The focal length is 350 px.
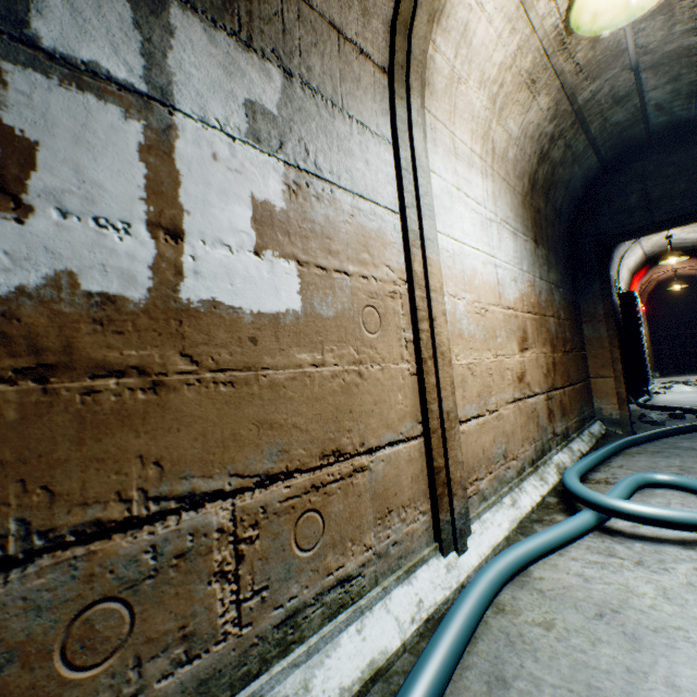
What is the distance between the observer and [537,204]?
127 inches

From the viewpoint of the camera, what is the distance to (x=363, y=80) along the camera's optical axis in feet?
4.88

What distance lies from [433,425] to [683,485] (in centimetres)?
183

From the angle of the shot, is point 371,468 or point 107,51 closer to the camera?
point 107,51

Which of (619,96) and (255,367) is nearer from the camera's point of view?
(255,367)

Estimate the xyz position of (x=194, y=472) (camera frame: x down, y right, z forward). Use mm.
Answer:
(289, -360, 813)

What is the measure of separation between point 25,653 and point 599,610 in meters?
1.61

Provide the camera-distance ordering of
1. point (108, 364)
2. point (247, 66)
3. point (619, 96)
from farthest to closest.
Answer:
point (619, 96) → point (247, 66) → point (108, 364)

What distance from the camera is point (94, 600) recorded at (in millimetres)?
657

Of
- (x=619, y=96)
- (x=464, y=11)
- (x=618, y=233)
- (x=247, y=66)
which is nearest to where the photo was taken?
(x=247, y=66)

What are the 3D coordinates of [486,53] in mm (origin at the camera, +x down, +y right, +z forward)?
(-1783, 834, 2109)

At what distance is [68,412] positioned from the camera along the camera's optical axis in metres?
0.66

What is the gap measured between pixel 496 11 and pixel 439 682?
3052 mm

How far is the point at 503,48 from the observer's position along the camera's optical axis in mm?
2172

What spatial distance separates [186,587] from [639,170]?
204 inches

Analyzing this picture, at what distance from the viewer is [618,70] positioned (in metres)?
2.71

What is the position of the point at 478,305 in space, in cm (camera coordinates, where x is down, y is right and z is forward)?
(-26, 78, 208)

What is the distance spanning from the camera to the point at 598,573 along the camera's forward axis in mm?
1426

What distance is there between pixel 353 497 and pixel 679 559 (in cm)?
147

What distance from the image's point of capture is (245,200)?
100cm

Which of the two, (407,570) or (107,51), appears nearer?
(107,51)

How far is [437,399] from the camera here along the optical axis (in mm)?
1544

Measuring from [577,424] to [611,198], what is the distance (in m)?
2.57
